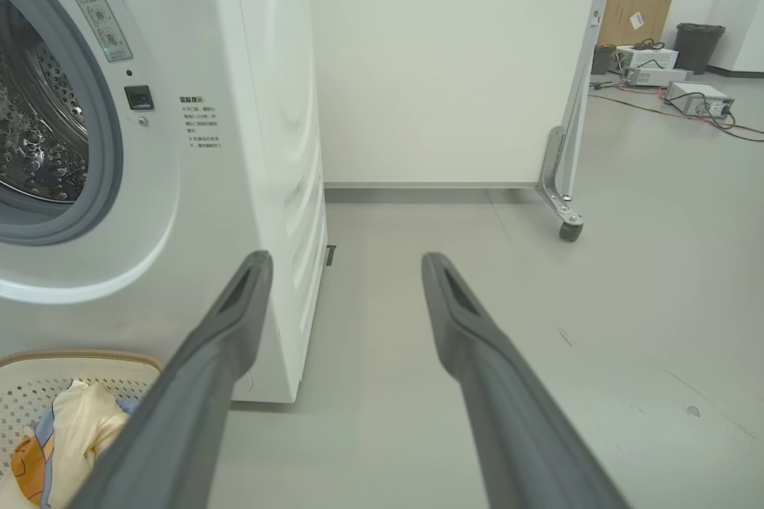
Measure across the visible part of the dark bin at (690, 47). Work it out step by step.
Physical span ~ 21.9 cm
Endpoints: (675, 45), (713, 51)
Span in pixels = sqrt((713 - 675)**2 + (51 - 45)**2) = 38 px
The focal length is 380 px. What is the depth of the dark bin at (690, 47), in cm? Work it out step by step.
Depth = focal length * physical span / span in pixels = 380 * 21.9 / 38 = 219.0 cm
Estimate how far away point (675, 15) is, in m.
2.35
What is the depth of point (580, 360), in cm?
61.5
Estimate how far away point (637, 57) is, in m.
2.16
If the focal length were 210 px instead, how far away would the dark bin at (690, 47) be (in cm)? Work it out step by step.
Depth = focal length * physical span / span in pixels = 210 * 21.9 / 38 = 121.0 cm
